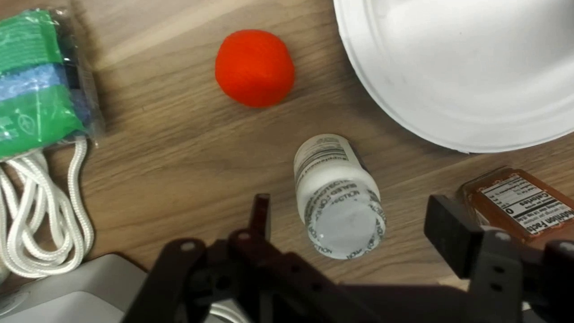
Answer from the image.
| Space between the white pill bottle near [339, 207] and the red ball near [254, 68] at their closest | 37 millimeters |
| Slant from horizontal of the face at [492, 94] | 17 deg |
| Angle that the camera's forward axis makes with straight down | 23 deg |
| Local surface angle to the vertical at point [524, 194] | 1 deg |
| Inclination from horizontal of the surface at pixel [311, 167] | 88 deg |
